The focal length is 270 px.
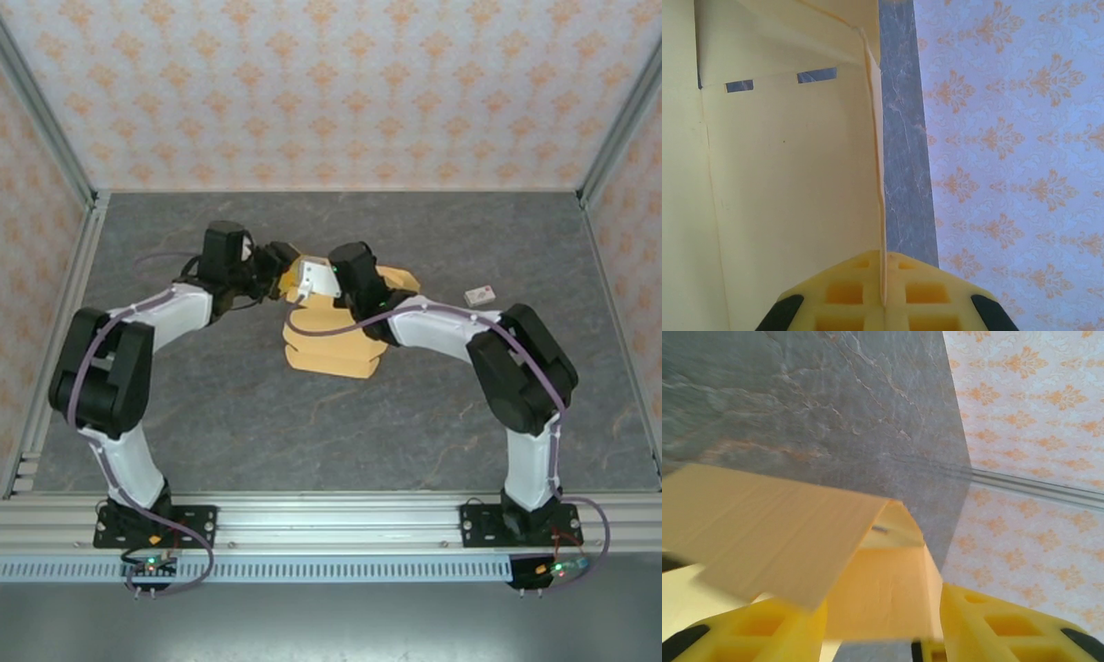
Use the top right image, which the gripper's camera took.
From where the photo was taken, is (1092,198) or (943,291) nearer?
(943,291)

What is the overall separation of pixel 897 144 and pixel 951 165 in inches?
5.17

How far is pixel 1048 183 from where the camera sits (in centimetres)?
35.6

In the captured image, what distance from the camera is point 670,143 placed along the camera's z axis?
0.126 m

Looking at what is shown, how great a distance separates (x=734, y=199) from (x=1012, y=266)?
413 millimetres

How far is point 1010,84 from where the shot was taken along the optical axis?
34.5 centimetres

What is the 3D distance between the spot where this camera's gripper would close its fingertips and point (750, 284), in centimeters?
10.6

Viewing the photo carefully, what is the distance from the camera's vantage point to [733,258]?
0.152 meters

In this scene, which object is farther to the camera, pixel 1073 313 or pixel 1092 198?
pixel 1073 313

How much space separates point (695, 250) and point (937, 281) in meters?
0.128

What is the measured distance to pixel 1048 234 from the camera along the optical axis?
0.375 meters

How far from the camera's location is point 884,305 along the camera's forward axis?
60mm

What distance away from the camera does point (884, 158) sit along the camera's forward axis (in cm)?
30.2

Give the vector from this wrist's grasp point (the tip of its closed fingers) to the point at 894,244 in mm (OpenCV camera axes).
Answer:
(11, 63, 234)

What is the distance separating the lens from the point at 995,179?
0.391 m

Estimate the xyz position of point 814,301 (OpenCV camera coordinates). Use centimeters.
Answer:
(-1.6, 3.2, 6.1)

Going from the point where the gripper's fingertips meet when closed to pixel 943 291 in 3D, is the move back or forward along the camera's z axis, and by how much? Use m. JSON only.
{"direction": "back", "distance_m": 0.024}

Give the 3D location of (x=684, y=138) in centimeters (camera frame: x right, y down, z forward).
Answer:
(-9.8, -1.2, 13.1)

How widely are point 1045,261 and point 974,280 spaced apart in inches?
4.81

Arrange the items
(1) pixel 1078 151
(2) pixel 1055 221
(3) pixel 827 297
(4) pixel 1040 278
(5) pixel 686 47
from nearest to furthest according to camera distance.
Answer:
(3) pixel 827 297 < (5) pixel 686 47 < (1) pixel 1078 151 < (2) pixel 1055 221 < (4) pixel 1040 278

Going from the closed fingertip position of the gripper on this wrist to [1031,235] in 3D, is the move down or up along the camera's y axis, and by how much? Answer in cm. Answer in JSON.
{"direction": "down", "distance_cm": 7.0}

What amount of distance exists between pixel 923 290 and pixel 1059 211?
365 millimetres

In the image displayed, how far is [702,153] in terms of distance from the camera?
139mm

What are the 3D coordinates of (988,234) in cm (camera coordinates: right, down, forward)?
(16.1, 11.3, 42.3)

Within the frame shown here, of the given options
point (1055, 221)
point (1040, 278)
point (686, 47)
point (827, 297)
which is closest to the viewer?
point (827, 297)

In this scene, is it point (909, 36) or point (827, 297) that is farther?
point (909, 36)

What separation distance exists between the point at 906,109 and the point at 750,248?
0.244 m
